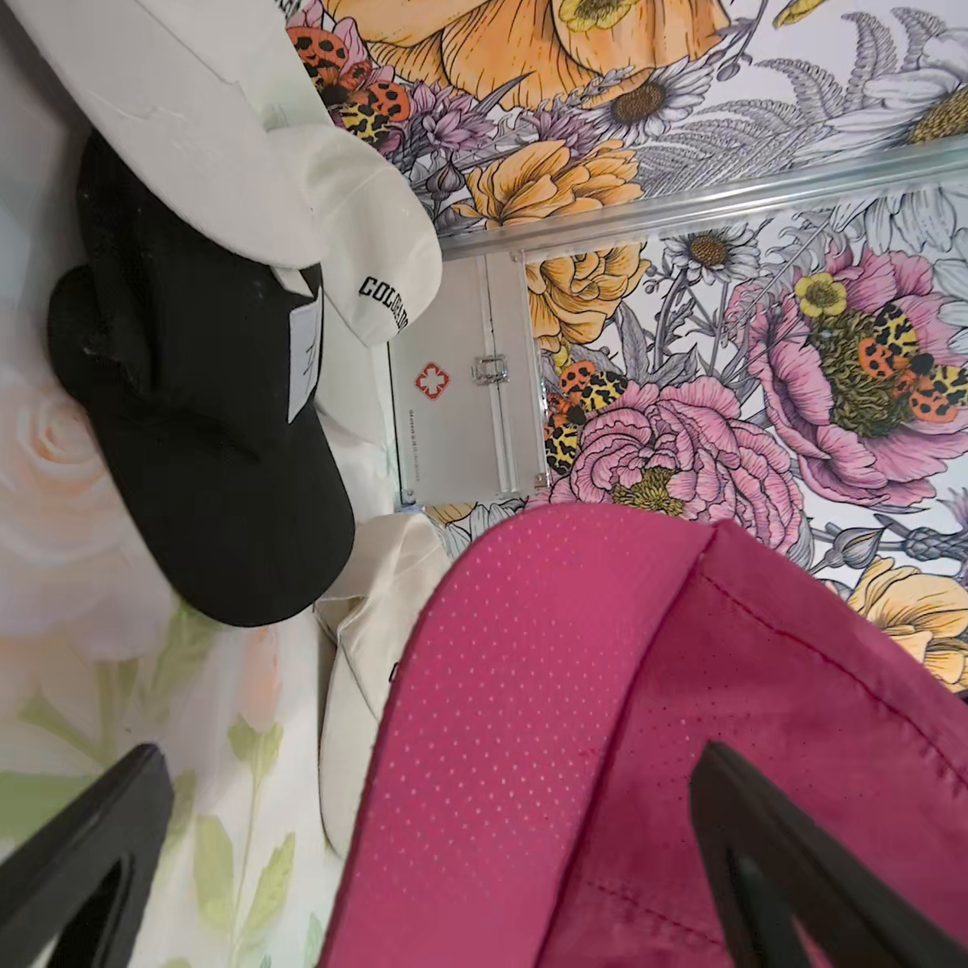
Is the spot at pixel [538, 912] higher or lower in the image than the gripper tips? lower
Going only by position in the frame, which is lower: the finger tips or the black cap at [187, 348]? the finger tips
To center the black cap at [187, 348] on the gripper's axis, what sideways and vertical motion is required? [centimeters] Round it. left by 8cm, up by 4cm
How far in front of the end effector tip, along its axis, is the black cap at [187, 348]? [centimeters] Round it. ~12cm
